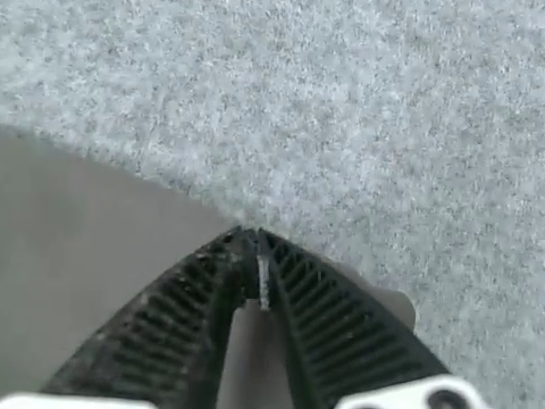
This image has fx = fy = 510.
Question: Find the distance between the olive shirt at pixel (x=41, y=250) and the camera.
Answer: Approx. 17.0 cm.

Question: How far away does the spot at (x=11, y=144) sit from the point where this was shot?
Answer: Approx. 17.1 cm.

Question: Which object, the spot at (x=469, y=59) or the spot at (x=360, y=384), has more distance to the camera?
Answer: The spot at (x=469, y=59).

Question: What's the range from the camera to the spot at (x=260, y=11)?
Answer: Approx. 19.1 cm.

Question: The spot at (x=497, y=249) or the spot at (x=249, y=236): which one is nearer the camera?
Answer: The spot at (x=249, y=236).

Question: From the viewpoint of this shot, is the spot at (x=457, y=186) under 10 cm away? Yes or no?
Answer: No.

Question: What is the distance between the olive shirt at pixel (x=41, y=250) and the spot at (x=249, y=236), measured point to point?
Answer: Approx. 7.6 cm.

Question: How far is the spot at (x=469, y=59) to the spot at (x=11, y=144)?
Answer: Approx. 17.4 cm.

